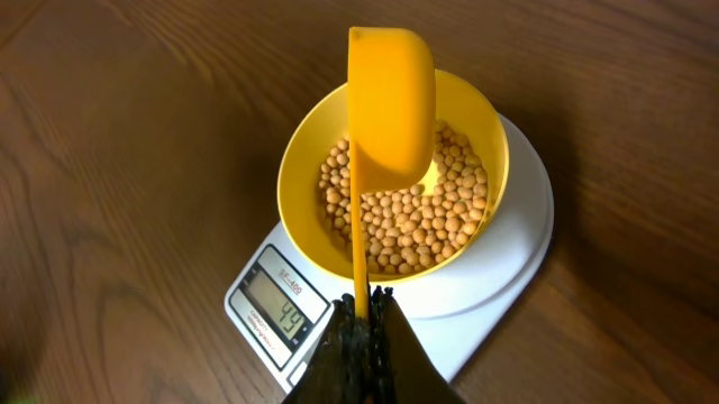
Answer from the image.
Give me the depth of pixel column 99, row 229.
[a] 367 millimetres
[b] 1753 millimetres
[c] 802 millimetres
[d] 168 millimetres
[a] 367 millimetres
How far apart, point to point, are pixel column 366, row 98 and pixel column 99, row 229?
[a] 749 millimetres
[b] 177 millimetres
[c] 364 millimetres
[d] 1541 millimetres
[c] 364 millimetres
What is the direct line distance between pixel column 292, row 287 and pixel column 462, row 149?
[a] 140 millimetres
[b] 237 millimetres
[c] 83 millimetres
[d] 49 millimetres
[a] 140 millimetres
